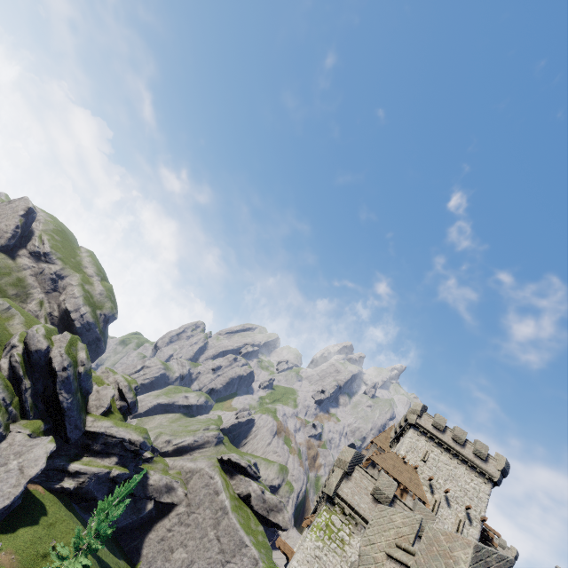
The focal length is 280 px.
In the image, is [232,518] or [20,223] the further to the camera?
[20,223]

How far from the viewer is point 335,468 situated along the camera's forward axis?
24.8 meters

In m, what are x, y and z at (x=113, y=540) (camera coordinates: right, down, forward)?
(-29.14, 43.82, 48.44)

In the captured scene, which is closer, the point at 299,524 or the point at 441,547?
the point at 441,547

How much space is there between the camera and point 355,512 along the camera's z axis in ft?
70.3

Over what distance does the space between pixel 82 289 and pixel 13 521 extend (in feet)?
152

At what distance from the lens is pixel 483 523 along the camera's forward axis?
3088 centimetres

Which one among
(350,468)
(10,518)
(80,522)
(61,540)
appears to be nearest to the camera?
(350,468)

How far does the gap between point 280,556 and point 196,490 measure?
20.7 metres

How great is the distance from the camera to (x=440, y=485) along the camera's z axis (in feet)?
109

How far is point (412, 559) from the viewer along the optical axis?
7746mm

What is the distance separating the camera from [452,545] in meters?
6.83

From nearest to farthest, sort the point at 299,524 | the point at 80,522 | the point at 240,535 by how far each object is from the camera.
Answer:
the point at 80,522 < the point at 240,535 < the point at 299,524

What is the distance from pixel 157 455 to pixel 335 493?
5326 cm

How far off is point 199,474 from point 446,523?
45842mm

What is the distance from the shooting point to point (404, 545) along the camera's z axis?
8219 mm

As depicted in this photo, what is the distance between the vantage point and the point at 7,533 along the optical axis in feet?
109

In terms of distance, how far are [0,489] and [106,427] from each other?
14282 millimetres

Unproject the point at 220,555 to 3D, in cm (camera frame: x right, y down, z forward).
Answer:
(-1030, 4401, 4609)

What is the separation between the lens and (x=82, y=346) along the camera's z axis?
48.8m

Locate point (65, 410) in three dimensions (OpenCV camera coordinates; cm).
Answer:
(-3336, 1929, 4331)

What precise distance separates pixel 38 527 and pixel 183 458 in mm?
29617

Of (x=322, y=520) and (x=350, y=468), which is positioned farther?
(x=350, y=468)
